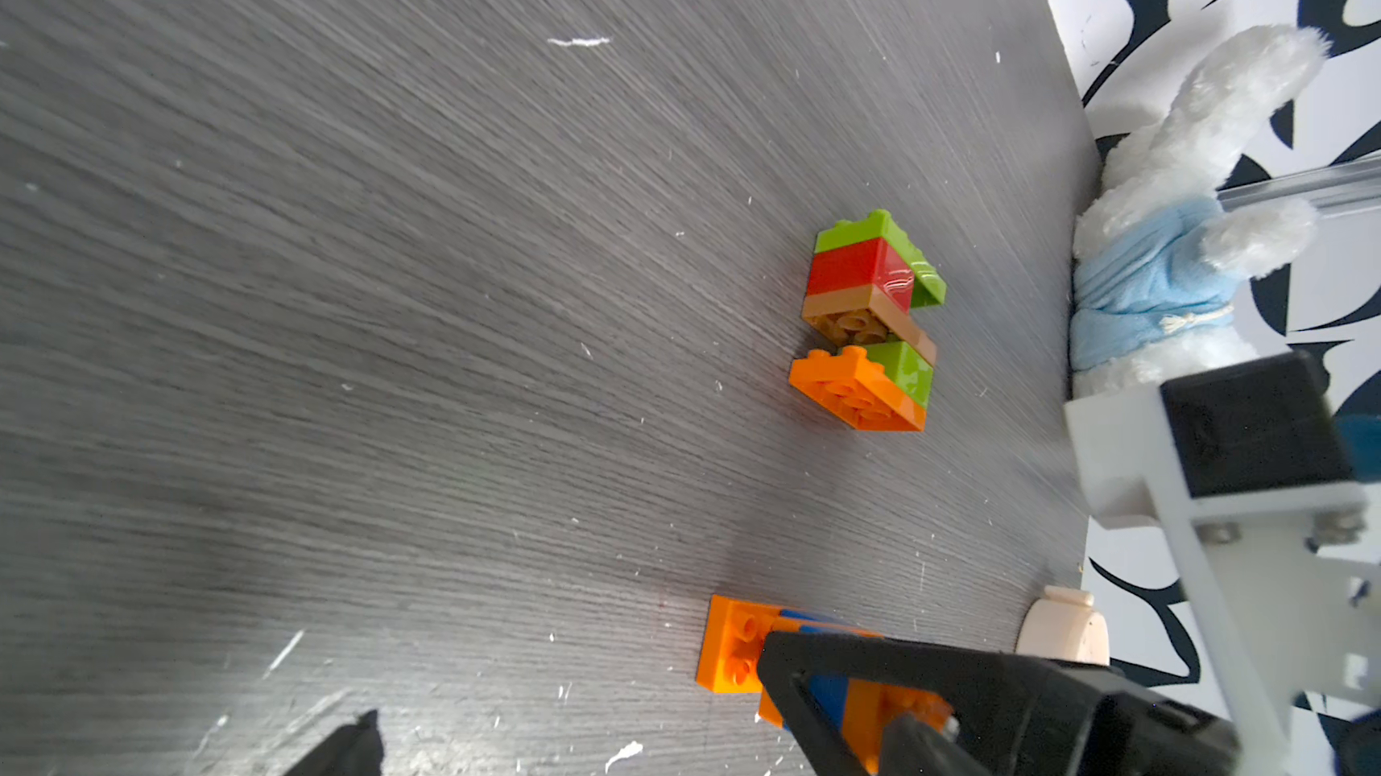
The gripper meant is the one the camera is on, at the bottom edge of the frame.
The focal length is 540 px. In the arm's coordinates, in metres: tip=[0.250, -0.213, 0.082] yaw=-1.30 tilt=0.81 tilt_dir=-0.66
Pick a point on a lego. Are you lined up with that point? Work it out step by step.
Lego: at (846, 383)
Where the gripper would land, going straight down: (462, 647)
Error right in the picture ≈ 0.155 m
Error up in the picture ≈ 0.073 m
Picture right, in the arm's axes = (cos(yaw), sin(yaw)) = (cos(-1.30), sin(-1.30)) = (0.267, -0.964)
Picture up, in the arm's axes = (-sin(yaw), cos(yaw)) = (0.964, 0.267)
Move = error right × picture right + error up × picture up = 0.155 × (0.267, -0.964) + 0.073 × (0.964, 0.267) = (0.112, -0.130) m
Target = tip + move = (0.250, -0.213) + (0.112, -0.130) = (0.362, -0.343) m
Length of the move = √(0.112² + (-0.130)²) = 0.172 m
Lined up (within 0.02 m)? 0.172 ≥ 0.02, so no
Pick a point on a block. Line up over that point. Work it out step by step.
Block: at (906, 366)
Where the gripper would land, going straight down: (462, 647)
Error right in the picture ≈ 0.185 m
Error up in the picture ≈ 0.080 m
Picture right, in the arm's axes = (cos(yaw), sin(yaw)) = (cos(-1.30), sin(-1.30)) = (0.267, -0.964)
Picture up, in the arm's axes = (-sin(yaw), cos(yaw)) = (0.964, 0.267)
Move = error right × picture right + error up × picture up = 0.185 × (0.267, -0.964) + 0.080 × (0.964, 0.267) = (0.127, -0.157) m
Target = tip + move = (0.250, -0.213) + (0.127, -0.157) = (0.377, -0.370) m
Length of the move = √(0.127² + (-0.157)²) = 0.202 m
Already lined up (within 0.02 m)? 0.202 ≥ 0.02, so no
